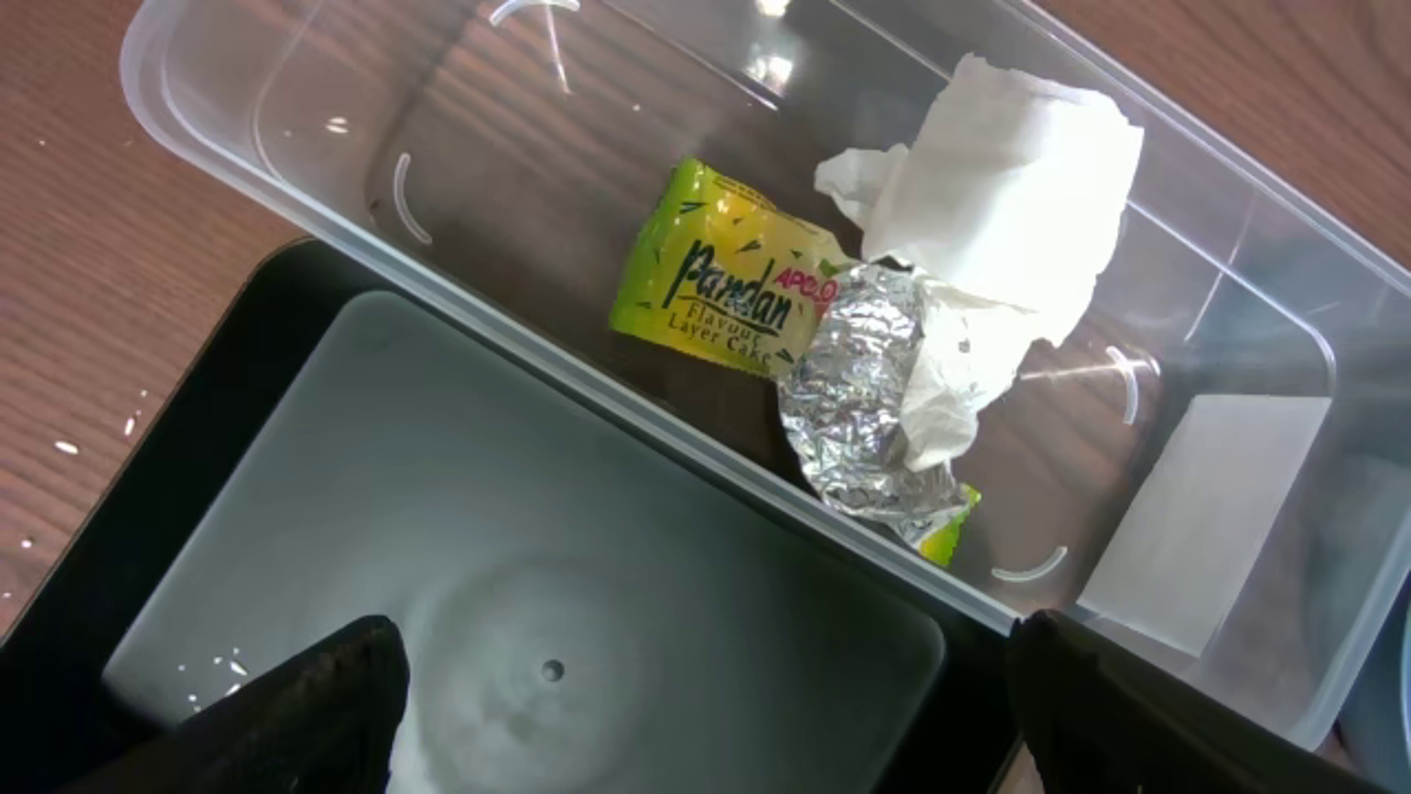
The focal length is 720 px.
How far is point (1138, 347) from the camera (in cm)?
27.5
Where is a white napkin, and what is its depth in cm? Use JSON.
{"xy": [997, 206], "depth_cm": 19.9}
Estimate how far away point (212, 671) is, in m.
0.228
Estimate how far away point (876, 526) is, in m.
0.224
